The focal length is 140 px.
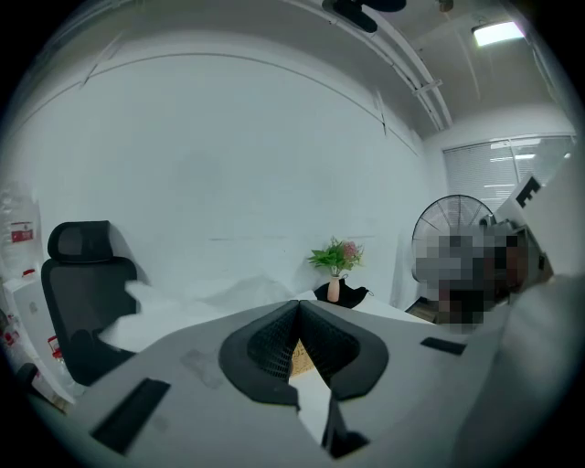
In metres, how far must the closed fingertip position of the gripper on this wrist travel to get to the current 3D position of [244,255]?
0.504

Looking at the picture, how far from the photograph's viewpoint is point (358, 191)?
0.844 meters

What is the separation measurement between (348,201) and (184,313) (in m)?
1.033

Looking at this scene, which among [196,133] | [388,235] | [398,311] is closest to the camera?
[196,133]

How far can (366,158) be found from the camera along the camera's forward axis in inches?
34.63

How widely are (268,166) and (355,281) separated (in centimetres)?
86.6

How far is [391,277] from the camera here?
1086mm

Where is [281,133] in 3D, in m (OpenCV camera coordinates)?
(-0.065, -0.496, 0.608)

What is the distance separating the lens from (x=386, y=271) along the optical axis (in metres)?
1.032

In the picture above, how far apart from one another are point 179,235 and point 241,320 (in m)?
0.566

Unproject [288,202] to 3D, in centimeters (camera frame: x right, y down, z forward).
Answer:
(-3.0, -14.0, 63.7)

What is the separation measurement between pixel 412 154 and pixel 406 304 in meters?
1.948

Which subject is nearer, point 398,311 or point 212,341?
point 212,341

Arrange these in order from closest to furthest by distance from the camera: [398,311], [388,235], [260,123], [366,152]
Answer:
[398,311] < [260,123] < [366,152] < [388,235]

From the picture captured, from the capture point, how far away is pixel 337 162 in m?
0.761

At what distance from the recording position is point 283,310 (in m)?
0.095

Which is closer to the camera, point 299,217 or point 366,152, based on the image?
point 299,217

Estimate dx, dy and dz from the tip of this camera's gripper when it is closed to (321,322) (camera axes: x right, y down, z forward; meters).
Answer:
(0.008, 0.001, -0.035)

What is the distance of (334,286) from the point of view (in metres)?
0.627

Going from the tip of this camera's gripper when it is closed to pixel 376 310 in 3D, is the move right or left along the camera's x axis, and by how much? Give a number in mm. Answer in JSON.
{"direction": "right", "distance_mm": 361}

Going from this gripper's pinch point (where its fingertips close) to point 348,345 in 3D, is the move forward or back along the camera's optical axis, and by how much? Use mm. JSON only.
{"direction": "back", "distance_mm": 58}

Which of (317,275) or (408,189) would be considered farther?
(408,189)

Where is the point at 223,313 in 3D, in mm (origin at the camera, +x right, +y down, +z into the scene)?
(-316, 363, 521)

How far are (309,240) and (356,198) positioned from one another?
1.423 feet

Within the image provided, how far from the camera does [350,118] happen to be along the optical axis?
32.11 inches

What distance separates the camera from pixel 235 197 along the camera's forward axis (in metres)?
0.537

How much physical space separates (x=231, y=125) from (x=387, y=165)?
1.210 meters
